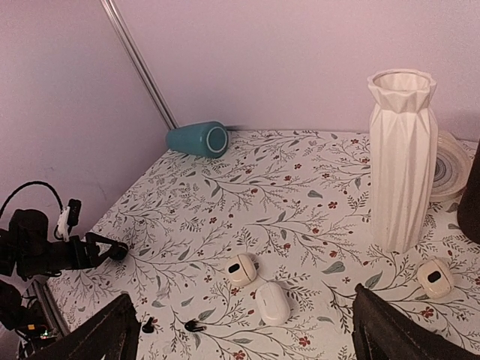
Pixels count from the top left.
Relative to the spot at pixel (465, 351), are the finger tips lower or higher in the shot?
higher
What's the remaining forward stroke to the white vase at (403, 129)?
around 13.6cm
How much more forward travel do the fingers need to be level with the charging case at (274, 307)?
around 14.0cm
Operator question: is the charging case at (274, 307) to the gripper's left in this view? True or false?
false
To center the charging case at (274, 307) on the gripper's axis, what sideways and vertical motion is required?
right 4.2cm / down 19.4cm
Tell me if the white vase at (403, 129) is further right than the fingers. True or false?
true
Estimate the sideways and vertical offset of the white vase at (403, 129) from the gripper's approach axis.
right 14.8cm / up 4.3cm
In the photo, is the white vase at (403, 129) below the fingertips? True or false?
false
